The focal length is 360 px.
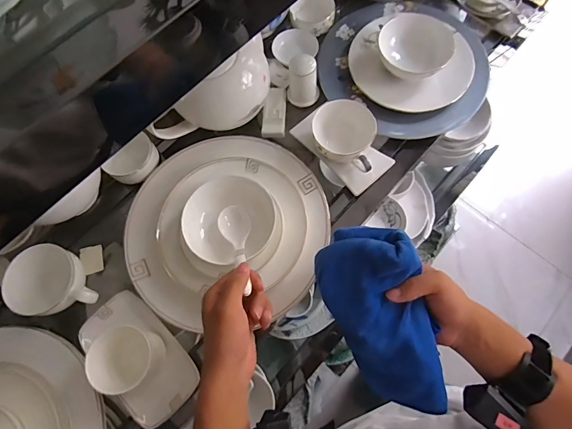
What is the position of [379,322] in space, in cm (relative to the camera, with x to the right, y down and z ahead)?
(9.4, 10.8, 36.4)

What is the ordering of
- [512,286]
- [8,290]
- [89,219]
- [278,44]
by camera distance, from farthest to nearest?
1. [512,286]
2. [278,44]
3. [89,219]
4. [8,290]

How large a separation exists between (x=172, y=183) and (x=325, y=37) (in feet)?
1.138

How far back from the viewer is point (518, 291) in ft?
4.396

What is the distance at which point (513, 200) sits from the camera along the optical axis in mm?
1872

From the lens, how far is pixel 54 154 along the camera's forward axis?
51.8cm

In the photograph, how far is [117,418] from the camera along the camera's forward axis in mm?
430

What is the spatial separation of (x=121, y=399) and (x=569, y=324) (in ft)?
4.916

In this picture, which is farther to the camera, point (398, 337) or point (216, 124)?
point (216, 124)

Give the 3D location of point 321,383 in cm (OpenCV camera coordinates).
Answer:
(9.7, 45.7, 98.9)

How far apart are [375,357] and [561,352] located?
51.29 inches

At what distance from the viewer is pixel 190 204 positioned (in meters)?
0.448

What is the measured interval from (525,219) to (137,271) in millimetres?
2001

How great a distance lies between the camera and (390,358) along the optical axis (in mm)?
360

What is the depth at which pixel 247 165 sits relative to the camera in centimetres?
51.5

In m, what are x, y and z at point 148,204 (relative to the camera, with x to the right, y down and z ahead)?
(-0.193, -0.014, 0.514)

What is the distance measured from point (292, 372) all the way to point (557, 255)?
168.0 centimetres

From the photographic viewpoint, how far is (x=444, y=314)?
14.67 inches

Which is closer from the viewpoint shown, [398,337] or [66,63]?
[66,63]

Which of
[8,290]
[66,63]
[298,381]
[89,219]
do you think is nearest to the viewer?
[66,63]

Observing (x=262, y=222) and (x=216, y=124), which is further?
(x=216, y=124)

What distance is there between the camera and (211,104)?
1.679 ft

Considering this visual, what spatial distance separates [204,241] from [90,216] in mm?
199
